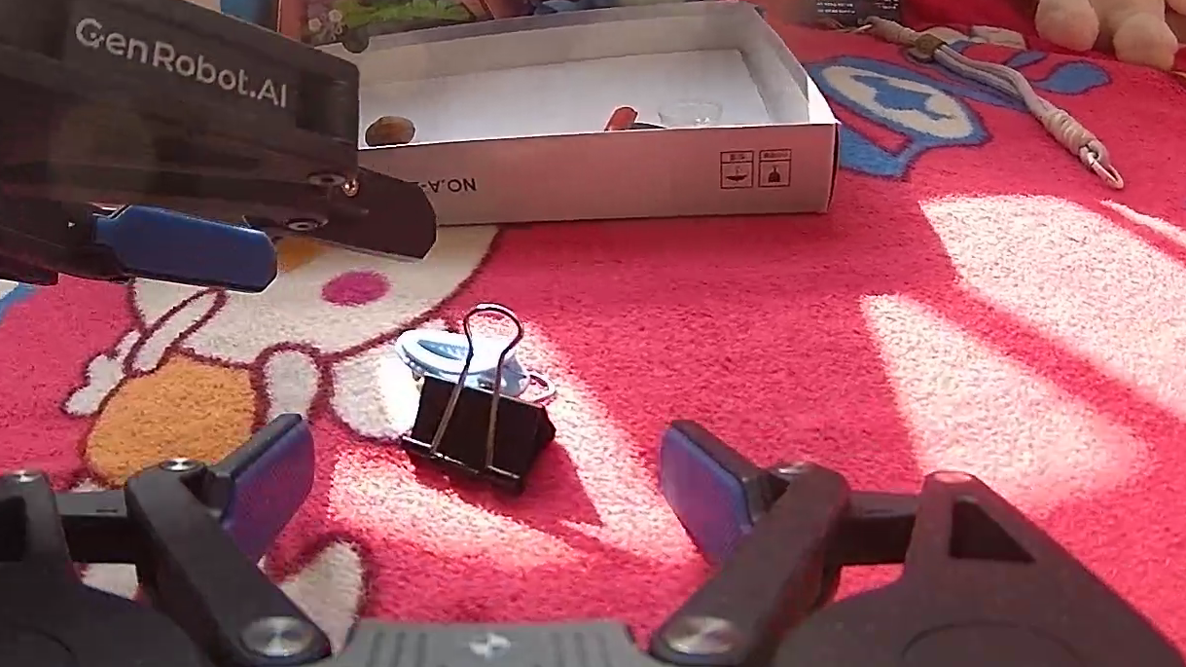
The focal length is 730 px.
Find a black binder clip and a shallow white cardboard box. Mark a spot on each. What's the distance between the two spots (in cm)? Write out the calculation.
Black binder clip: pixel (471, 430), depth: about 16.5 cm
Shallow white cardboard box: pixel (509, 105), depth: about 39.4 cm
Difference across the image: about 12.3 cm
Depth difference = 39.4 - 16.5 = 22.9 cm
Total distance = sqrt(difference across the image^2 + depth difference^2) = sqrt(12.3^2 + 22.9^2) = 26.0 cm
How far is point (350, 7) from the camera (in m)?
0.49
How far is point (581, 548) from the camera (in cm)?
14.3
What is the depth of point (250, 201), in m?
0.12
